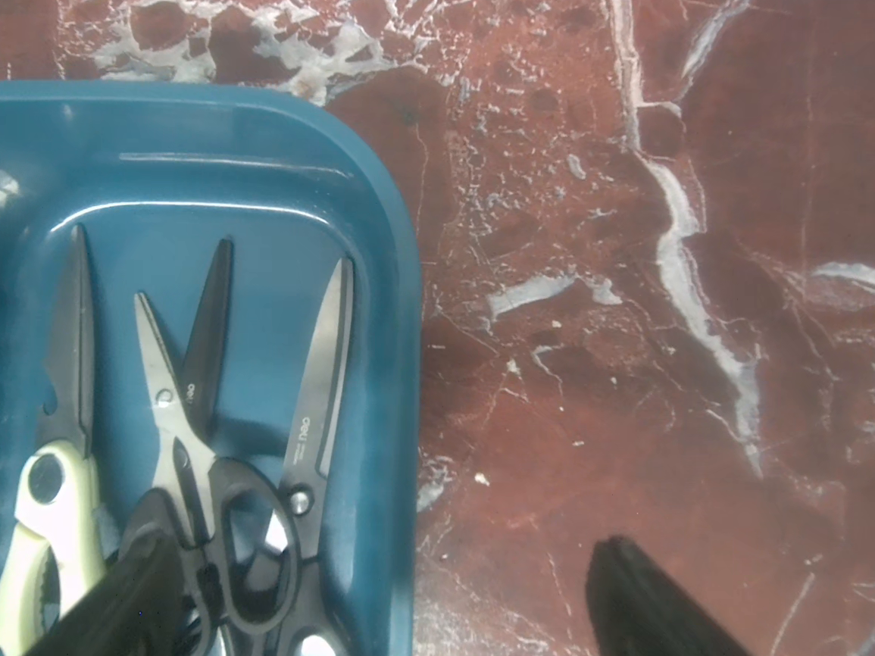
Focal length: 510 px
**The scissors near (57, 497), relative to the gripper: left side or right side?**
Left.

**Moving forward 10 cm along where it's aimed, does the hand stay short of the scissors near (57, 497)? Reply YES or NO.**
NO.

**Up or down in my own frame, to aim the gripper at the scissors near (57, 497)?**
Down.

